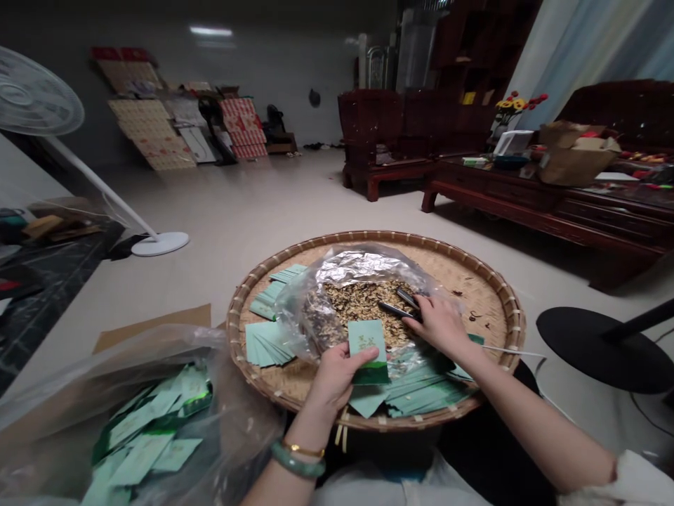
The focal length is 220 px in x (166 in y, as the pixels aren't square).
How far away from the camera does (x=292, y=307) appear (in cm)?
43.1

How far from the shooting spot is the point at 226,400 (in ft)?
1.561

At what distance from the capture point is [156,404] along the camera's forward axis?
55.1 centimetres

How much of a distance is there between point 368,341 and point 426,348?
13.9 centimetres

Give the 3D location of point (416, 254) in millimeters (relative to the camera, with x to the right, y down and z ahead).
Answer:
(275, 6, 737)

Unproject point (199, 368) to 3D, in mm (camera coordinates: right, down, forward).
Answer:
(-384, 429, 646)

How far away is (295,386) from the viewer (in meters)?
0.420

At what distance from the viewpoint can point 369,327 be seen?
0.351m

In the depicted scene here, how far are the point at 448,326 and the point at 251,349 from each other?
0.411 m

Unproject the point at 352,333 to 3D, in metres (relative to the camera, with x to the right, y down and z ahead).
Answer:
(0.026, 0.168, 0.349)

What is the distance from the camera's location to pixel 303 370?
0.453 metres

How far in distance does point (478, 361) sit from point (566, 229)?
1321 mm

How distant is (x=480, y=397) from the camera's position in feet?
1.025

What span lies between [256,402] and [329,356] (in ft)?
0.778

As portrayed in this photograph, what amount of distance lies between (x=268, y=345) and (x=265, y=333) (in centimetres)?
4.4

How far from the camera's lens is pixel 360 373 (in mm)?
333

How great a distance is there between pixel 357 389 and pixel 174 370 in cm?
66.5

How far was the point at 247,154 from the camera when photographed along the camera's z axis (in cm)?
448.5
